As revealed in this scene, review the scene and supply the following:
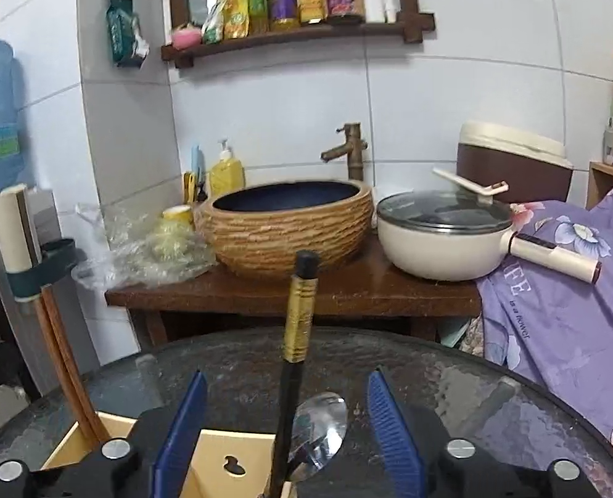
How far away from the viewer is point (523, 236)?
616mm

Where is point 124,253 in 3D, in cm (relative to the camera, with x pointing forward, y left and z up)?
(79.5, 41.3, -0.4)

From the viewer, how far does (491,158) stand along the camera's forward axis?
0.765m

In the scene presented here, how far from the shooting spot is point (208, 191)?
3.505ft

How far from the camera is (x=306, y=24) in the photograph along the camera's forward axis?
0.874m

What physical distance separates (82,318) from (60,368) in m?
0.863

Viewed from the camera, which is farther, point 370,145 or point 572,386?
point 370,145

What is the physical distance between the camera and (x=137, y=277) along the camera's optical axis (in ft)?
2.669

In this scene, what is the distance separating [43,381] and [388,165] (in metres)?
1.092

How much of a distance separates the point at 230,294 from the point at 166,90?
0.727 m

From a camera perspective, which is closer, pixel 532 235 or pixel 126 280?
pixel 532 235

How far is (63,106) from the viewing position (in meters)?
0.710

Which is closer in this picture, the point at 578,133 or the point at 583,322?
the point at 583,322

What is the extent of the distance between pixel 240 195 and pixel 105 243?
36.4 centimetres

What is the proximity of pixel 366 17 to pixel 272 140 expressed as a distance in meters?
0.448

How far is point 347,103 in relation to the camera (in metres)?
1.007

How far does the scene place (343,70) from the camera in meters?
0.977

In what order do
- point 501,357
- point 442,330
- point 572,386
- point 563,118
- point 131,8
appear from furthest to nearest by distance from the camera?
1. point 563,118
2. point 131,8
3. point 442,330
4. point 501,357
5. point 572,386

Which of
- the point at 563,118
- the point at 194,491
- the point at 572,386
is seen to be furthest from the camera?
the point at 563,118

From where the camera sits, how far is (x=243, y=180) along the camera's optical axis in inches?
43.54

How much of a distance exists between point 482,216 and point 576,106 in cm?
65.1

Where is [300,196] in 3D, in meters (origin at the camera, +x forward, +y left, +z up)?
(1.019, 0.017, 0.142)

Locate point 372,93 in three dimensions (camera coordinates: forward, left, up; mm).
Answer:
(985, -187, 434)
